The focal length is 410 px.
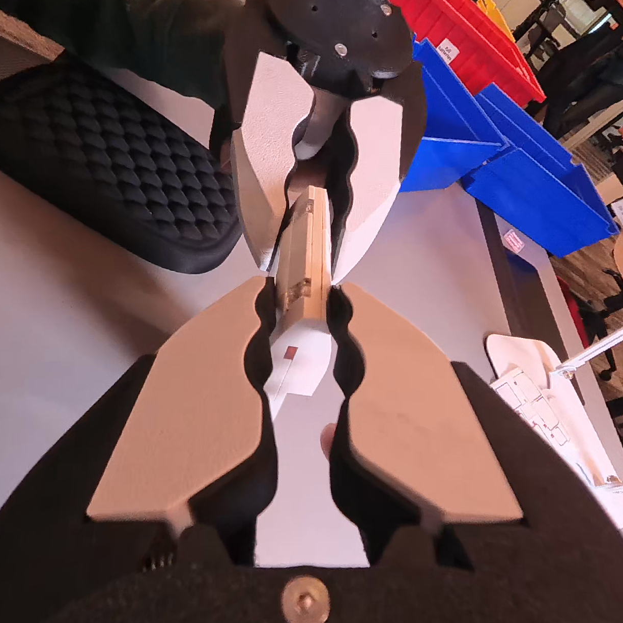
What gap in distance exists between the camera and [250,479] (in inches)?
2.73

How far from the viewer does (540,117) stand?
11.294ft

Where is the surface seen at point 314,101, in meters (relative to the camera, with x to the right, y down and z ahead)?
(0.000, -0.089, 0.175)

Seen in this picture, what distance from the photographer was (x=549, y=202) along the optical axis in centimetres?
68.3

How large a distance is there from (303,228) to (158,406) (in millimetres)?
85

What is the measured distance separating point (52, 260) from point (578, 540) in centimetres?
27.6

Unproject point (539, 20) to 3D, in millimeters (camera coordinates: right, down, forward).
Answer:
(1897, -2441, 3495)

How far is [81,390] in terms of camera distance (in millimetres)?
219

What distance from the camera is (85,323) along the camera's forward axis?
23.7 centimetres

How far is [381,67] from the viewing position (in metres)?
0.188

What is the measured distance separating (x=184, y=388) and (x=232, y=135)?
113 mm

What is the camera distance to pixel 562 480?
6.9 centimetres

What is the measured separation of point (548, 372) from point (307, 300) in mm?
501

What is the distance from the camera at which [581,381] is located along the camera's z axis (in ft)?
1.918
